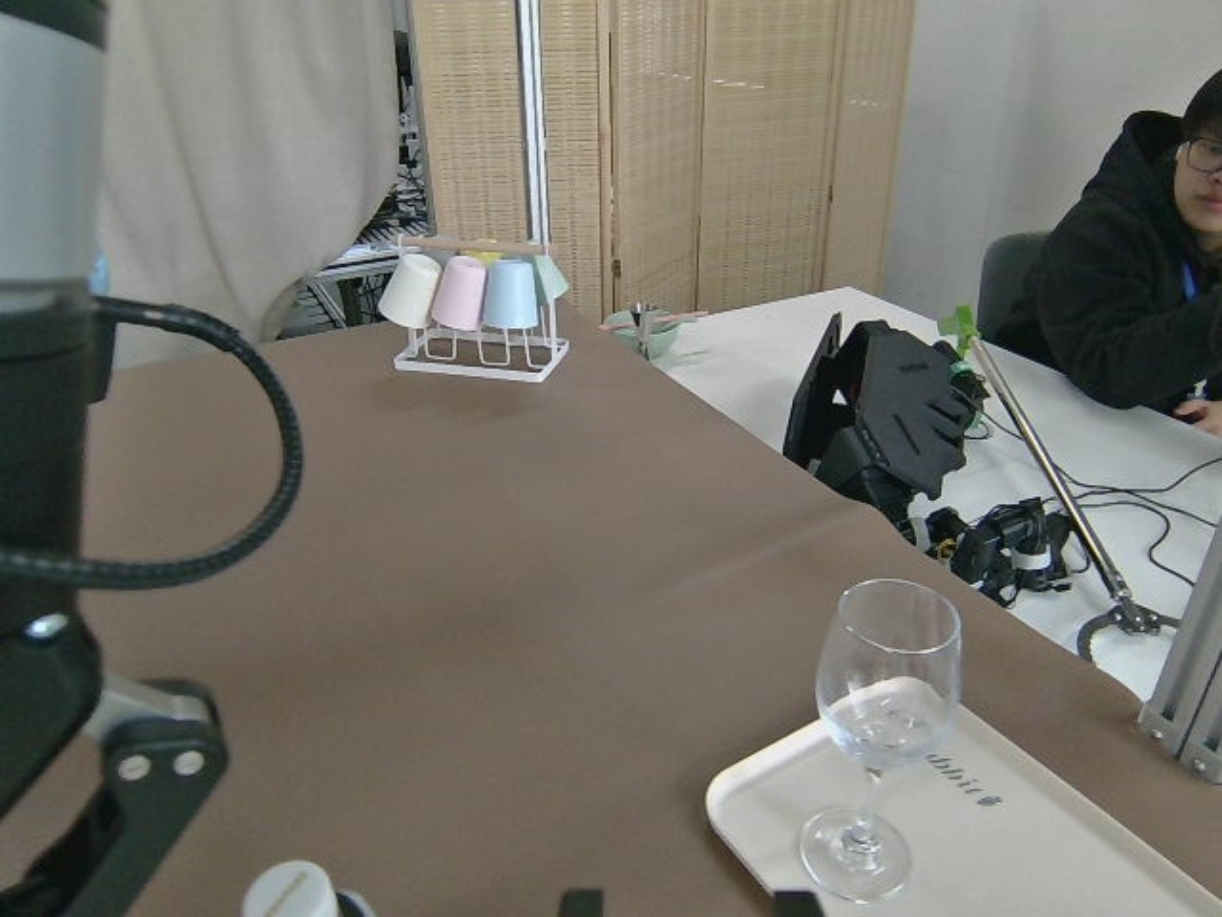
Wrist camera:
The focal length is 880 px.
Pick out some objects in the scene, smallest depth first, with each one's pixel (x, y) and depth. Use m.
clear wine glass: [888, 684], 0.462 m
white tray: [990, 831], 0.581 m
metal pole: [1140, 619], 0.892 m
black electronic device: [1014, 549], 0.901 m
black electronic device: [881, 415], 1.024 m
pastel cup: [510, 302], 1.179 m
pastel cup: [457, 302], 1.190 m
pastel cup: [405, 300], 1.206 m
white cup rack: [547, 350], 1.314 m
metal pole: [533, 119], 1.394 m
green bowl: [661, 339], 1.506 m
gray chair: [1007, 262], 1.701 m
beige curtain: [247, 144], 1.765 m
woven folding screen: [466, 63], 1.815 m
woven folding screen: [770, 67], 2.200 m
woven folding screen: [877, 33], 2.325 m

